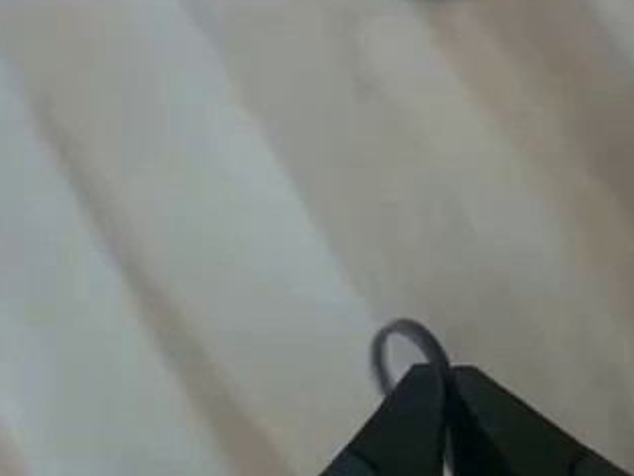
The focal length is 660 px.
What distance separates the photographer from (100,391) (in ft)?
0.516

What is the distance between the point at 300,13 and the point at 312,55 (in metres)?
0.011

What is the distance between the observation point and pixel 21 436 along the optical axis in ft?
0.525

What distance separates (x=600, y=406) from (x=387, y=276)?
0.053m

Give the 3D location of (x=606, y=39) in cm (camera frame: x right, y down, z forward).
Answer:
(6.4, -4.4, 14.2)

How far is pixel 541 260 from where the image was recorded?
5.44 inches

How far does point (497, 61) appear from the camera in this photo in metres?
0.147

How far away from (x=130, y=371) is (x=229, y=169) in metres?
0.053

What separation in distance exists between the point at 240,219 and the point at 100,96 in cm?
4.8

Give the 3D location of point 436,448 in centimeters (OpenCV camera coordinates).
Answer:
(1.4, 2.4, 7.3)

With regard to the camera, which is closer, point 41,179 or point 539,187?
point 539,187

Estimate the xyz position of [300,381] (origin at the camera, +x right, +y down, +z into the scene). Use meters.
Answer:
(-0.003, 0.032, 0.146)

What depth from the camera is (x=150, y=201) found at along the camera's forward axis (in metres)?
0.161

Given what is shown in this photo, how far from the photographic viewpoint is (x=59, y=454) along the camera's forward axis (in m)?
0.157

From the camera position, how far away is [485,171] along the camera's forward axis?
144 mm

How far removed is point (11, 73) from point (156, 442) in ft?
0.324

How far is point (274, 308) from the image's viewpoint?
0.150m

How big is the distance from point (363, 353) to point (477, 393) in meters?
0.056

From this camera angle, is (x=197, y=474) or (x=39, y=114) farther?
(x=39, y=114)

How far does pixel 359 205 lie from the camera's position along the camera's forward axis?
0.149 m

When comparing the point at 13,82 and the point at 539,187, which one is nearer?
the point at 539,187
